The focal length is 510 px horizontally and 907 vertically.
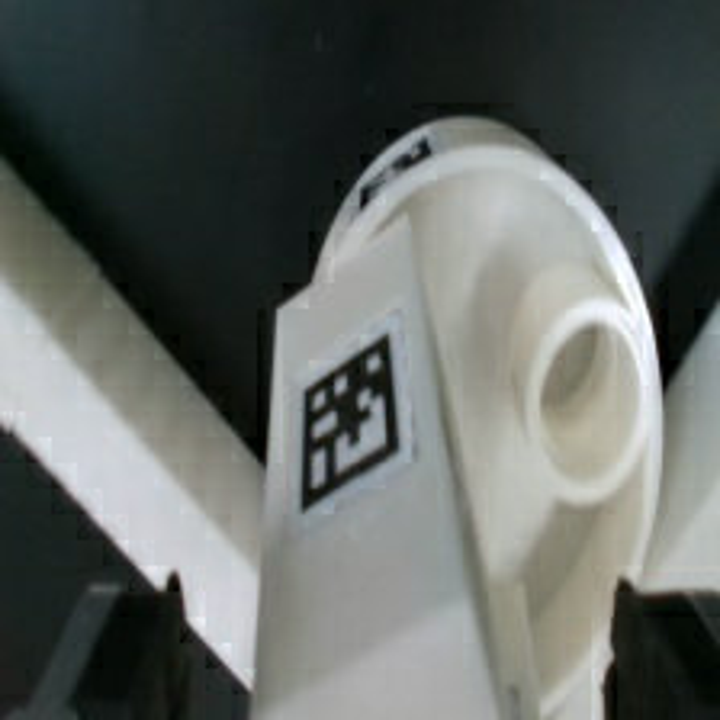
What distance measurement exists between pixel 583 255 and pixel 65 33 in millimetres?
147

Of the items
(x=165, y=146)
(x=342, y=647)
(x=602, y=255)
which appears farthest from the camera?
(x=165, y=146)

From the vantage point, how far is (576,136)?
0.147m

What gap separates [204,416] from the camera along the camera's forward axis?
16.1cm

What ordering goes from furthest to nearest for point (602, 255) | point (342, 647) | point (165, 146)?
point (165, 146), point (602, 255), point (342, 647)

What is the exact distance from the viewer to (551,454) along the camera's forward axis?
0.455ft

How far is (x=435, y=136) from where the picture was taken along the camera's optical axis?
135 millimetres

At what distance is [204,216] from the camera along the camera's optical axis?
153 mm

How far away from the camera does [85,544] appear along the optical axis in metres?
0.178

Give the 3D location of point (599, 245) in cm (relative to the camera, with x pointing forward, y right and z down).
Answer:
(12.5, 5.7, -1.5)

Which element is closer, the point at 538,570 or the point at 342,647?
the point at 342,647

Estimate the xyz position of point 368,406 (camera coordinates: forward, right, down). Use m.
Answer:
(0.098, 0.001, 0.006)

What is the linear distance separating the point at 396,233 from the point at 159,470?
7.4 centimetres

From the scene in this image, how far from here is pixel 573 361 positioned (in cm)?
15.6

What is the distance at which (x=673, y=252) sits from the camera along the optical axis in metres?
0.153

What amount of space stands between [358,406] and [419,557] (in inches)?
1.05

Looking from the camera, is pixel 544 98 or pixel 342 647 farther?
pixel 544 98

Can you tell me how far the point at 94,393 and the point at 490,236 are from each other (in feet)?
0.360

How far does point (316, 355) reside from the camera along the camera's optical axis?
0.368ft

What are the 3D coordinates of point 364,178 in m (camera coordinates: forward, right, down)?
(0.148, 0.000, -0.029)

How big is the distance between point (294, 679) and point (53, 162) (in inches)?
4.90

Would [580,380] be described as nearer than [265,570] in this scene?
No

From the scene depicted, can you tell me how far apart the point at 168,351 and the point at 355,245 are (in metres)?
0.073
